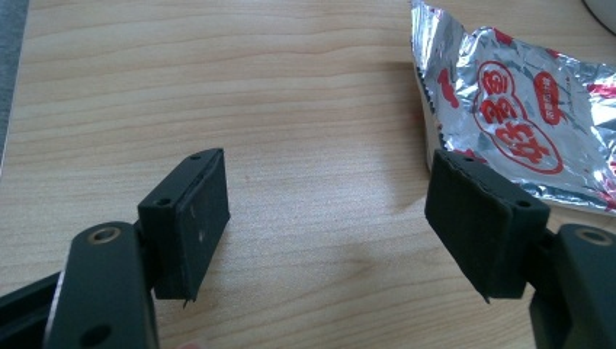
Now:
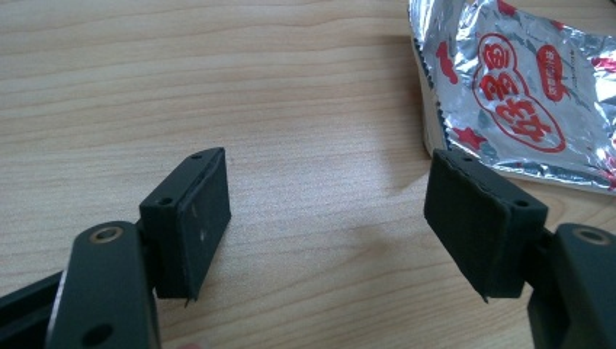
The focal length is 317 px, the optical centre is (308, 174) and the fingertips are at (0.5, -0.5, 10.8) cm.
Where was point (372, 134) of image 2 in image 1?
[378, 155]
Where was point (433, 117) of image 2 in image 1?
[435, 138]
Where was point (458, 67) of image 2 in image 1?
[459, 92]
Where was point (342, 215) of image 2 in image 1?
[349, 231]
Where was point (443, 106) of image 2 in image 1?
[445, 128]
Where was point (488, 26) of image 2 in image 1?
[487, 55]
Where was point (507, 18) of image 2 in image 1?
[505, 47]
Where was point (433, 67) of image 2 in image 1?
[435, 93]
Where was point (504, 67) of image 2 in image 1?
[503, 92]
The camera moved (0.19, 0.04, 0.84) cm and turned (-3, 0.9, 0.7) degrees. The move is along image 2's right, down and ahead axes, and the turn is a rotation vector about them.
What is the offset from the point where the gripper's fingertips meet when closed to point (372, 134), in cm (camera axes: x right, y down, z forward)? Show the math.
Match in image 1: (378, 155)
Lens distortion: small
With the camera's turn undone = (378, 155) rotated by (3, -0.9, -0.7) degrees = (373, 138)
Shift in y = 138 − 134 = 4 px, too small to triangulate
Depth by eye ≈ 13.6 cm
Right of the camera = (x − centre x) × depth ÷ focal length = (372 − 308) × 13.6 ÷ 317 = 2.7 cm
Down from the camera = (y − centre y) × depth ÷ focal length = (134 − 174) × 13.6 ÷ 317 = -1.7 cm
Offset = (right, down, depth) − fingertips = (2.7, -1.7, 13.6) − (0.5, -0.5, 10.8) = (2.2, -1.2, 2.8) cm
Would closing now pinch that exact spot? no
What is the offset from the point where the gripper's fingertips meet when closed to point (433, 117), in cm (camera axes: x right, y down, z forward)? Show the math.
Match in image 1: (435, 138)
Lens distortion: small
With the camera's turn undone = (435, 138) rotated by (3, -0.9, -0.7) degrees = (430, 120)
Shift in x = 430 − 433 = -3 px, too small to triangulate
Depth by eye ≈ 12.2 cm
Right of the camera = (x − centre x) × depth ÷ focal length = (433 − 308) × 12.2 ÷ 317 = 4.8 cm
Down from the camera = (y − centre y) × depth ÷ focal length = (117 − 174) × 12.2 ÷ 317 = -2.2 cm
Offset = (right, down, depth) − fingertips = (4.8, -2.2, 12.2) − (0.5, -0.5, 10.8) = (4.3, -1.7, 1.4) cm
Would closing now pinch that exact spot? no
